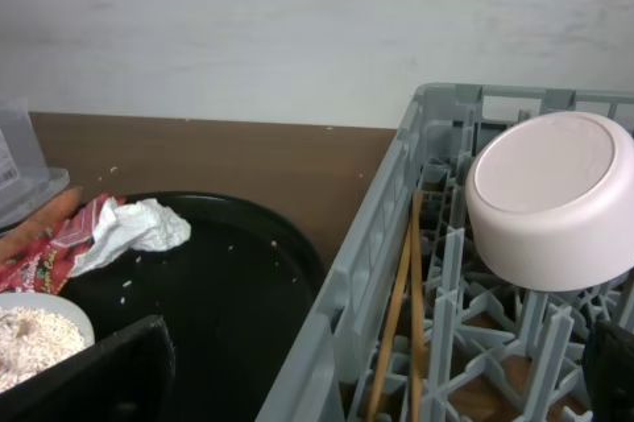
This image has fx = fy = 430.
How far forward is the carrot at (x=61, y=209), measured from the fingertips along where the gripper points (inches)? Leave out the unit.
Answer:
11.1
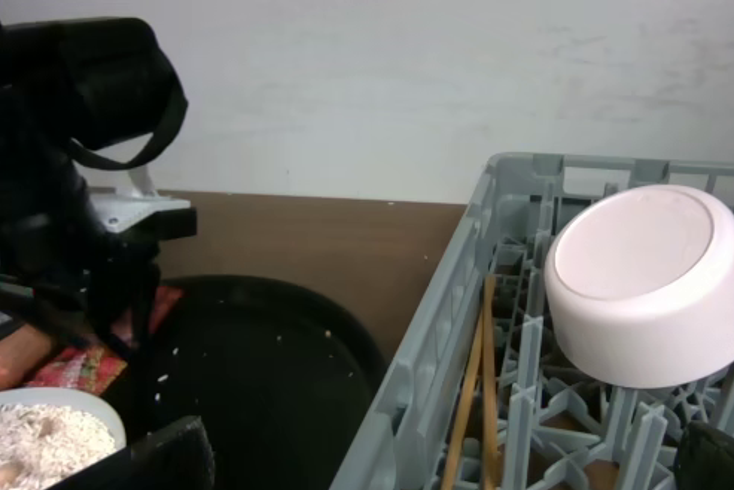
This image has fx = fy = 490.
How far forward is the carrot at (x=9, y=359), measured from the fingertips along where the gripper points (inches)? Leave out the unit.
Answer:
8.1
